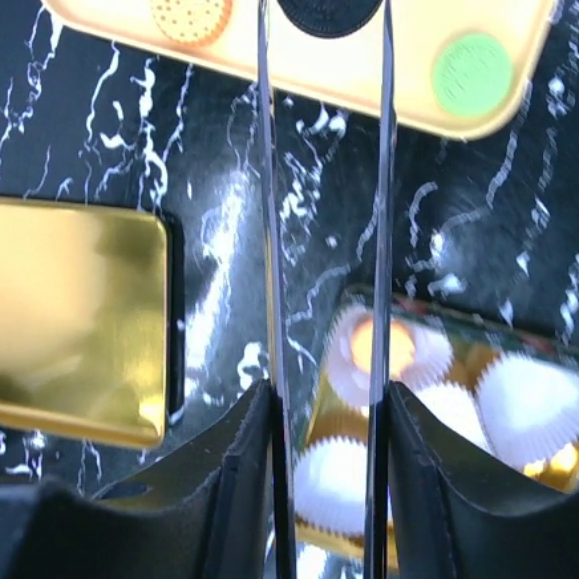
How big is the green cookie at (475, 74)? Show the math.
Actual size ~ 4.5 cm
Edge pixels: (436, 94), (509, 57)
Apparent size = sqrt((509 - 436)**2 + (94 - 57)**2) = 82 px
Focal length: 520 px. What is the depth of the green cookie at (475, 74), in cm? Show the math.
Distance = focal length * actual size / apparent size = 520 * 4.5 / 82 = 28.5 cm
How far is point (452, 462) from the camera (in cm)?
8.7
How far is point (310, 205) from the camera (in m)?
0.340
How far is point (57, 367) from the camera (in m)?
0.395
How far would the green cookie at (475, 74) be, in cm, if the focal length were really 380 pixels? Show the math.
Distance = focal length * actual size / apparent size = 380 * 4.5 / 82 = 20.9 cm
